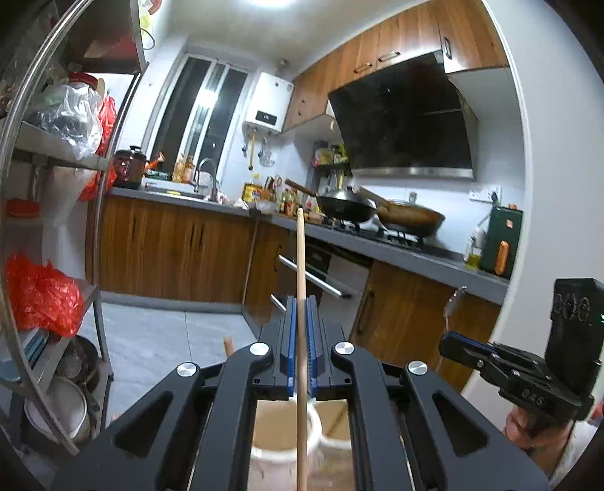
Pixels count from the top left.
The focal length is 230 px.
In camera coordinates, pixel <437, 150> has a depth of 0.92 m.
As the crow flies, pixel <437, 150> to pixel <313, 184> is 1.18 m.
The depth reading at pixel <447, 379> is 0.40 m.
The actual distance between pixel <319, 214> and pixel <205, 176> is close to 1.01 m.
